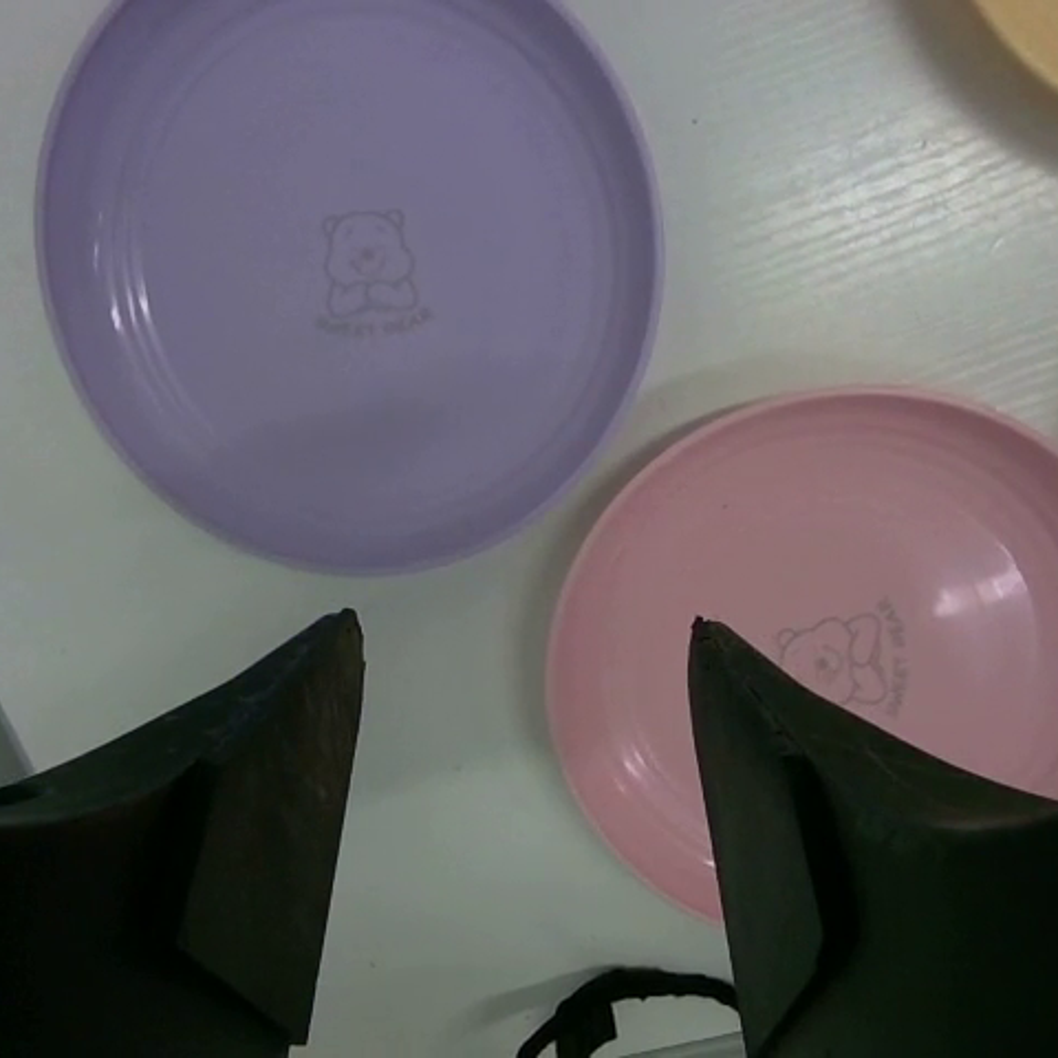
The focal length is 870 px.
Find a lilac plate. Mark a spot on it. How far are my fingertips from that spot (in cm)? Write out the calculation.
Where the fingertips would meet: pixel (531, 637), depth ≈ 14.9 cm
Lilac plate: pixel (349, 232), depth ≈ 28.6 cm
Forward = object depth - fingertip depth = 28.6 - 14.9 = 13.7 cm
Right of the fingertips ≈ -6.7 cm
Down from the fingertips ≈ -11.7 cm
Total distance = √(forward² + right² + down²) = √(13.7² + (-6.7)² + (-11.7)²) = 19.2 cm
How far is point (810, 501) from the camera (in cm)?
29.1
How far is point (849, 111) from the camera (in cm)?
26.3
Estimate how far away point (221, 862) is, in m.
0.09
